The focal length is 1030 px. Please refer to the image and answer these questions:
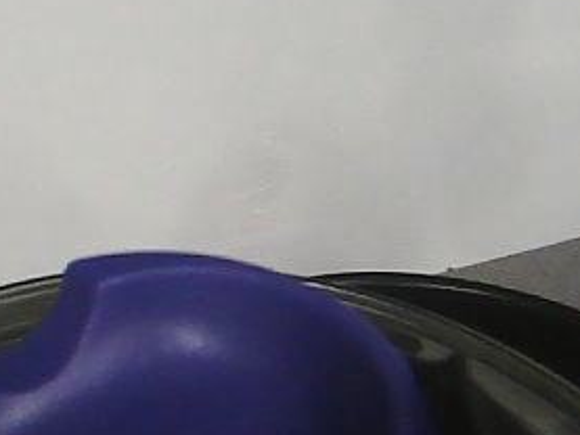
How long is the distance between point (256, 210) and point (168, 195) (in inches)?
2.23

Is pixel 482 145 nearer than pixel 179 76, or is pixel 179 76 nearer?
pixel 179 76

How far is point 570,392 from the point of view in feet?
0.601

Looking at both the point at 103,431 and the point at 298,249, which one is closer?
the point at 103,431

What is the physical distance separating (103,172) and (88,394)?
406mm

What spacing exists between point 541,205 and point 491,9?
14.9 centimetres

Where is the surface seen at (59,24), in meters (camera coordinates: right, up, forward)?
(-0.105, 0.089, 0.462)

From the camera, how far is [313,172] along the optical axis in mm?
576

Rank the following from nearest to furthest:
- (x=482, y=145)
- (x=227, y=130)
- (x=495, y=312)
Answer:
(x=495, y=312)
(x=227, y=130)
(x=482, y=145)

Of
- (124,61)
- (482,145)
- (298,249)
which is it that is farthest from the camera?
(482,145)

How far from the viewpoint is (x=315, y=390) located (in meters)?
0.110

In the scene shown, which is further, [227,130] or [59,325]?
[227,130]

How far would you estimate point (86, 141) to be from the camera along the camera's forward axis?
49.3 cm

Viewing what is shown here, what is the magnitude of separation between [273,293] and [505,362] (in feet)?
0.268

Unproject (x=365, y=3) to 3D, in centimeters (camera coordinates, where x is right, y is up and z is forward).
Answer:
(4.0, 11.4, 55.1)

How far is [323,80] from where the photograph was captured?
55.6cm

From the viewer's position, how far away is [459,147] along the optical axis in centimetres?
63.0

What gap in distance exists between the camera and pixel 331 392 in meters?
0.109

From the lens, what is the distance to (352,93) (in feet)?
1.870

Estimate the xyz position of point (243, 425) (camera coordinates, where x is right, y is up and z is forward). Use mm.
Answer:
(-5, -21, 108)

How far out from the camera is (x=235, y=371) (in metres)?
0.112
